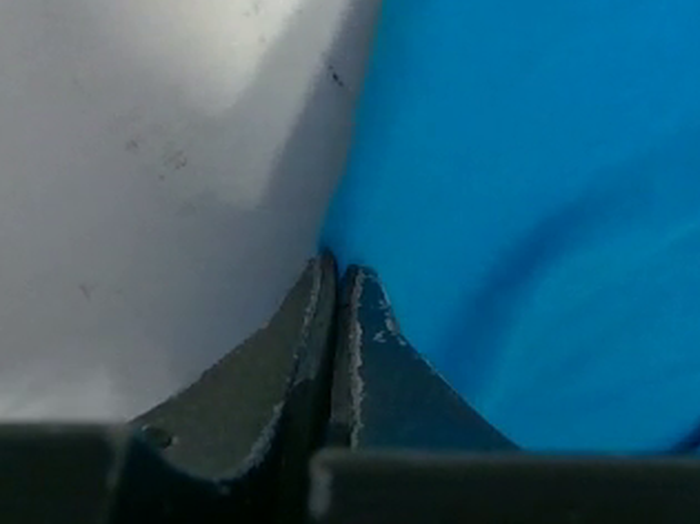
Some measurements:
The distance from the camera to the surface at [561, 396] exceeds that to the surface at [54, 296] by 0.059 meters.
The 3D distance between the surface at [405, 154] and the surface at [301, 23] comes to 0.034 meters.
Between the surface at [425, 49] and the surface at [496, 369], the greater distance from the camera belongs to the surface at [496, 369].
Seen from the camera, the surface at [345, 83] lies at a depth of 0.173 meters.
From the lens, the surface at [301, 23] is about 0.165 meters away.
